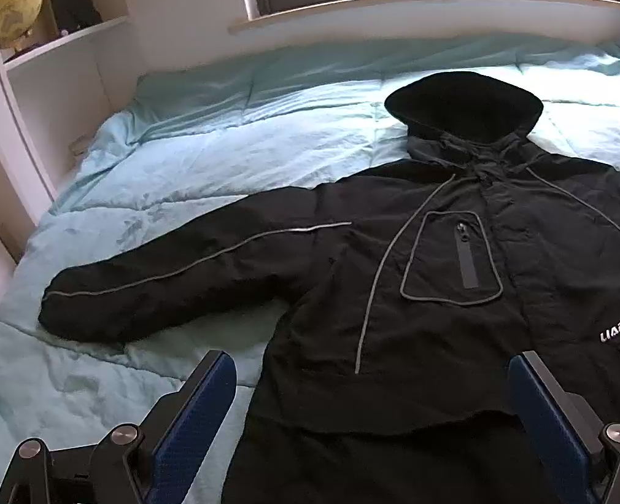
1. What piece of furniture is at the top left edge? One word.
Shelf
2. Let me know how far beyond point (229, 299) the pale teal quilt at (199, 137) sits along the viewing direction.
About 46.2 cm
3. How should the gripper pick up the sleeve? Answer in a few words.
Pinch the fabric near the cuff
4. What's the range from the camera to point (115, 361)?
About 41.6 cm
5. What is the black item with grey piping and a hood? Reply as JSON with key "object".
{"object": "jacket"}
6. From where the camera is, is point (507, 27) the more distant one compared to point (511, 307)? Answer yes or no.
Yes
